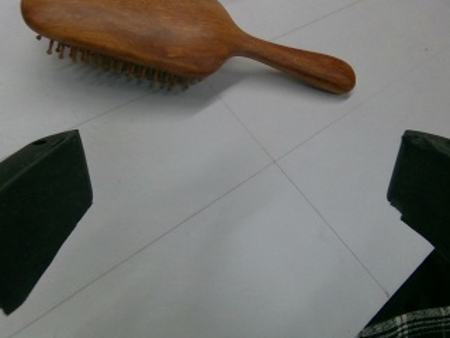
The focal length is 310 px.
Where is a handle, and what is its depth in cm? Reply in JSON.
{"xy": [322, 71], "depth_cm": 23.2}
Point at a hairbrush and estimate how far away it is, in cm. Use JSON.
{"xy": [165, 41], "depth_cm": 19.3}
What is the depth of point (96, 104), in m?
0.210
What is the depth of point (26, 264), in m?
0.065
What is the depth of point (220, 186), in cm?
19.6
